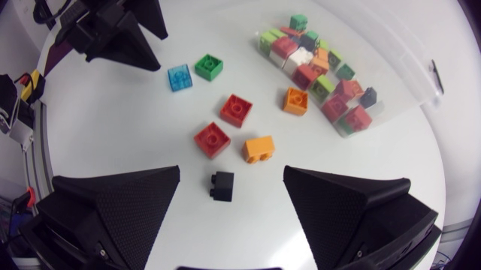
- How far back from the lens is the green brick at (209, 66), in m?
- About 0.245 m
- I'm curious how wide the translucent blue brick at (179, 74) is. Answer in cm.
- About 3.1 cm
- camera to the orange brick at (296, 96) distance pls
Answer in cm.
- About 23.5 cm
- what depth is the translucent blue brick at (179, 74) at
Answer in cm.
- About 23.6 cm
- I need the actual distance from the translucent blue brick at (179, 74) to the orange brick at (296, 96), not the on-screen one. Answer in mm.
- About 175 mm
